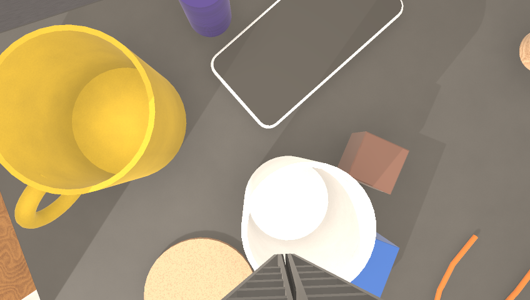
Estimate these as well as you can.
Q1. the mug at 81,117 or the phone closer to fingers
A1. The phone.

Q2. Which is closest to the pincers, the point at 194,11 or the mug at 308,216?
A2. The mug at 308,216.

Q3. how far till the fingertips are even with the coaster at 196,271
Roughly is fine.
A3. Around 11 cm.

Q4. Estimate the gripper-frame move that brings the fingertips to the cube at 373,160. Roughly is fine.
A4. Right 7 cm; up 4 cm; forward 9 cm.

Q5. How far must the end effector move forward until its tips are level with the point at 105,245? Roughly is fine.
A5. Around 11 cm.

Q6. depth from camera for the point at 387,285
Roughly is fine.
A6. Around 27 cm.

